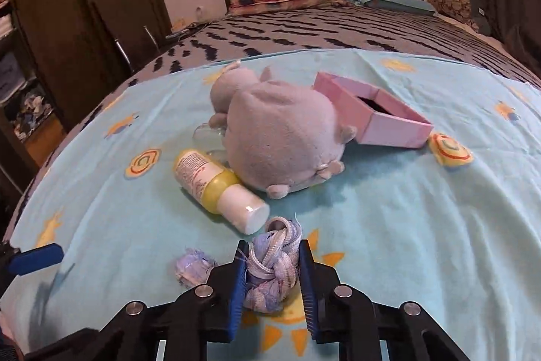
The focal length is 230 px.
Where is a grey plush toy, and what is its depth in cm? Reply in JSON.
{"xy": [284, 140], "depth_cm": 12.1}
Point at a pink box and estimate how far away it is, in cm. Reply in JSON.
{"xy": [397, 126], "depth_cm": 13.0}
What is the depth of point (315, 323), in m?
0.068
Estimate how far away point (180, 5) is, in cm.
129.6
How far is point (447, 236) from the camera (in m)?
0.106
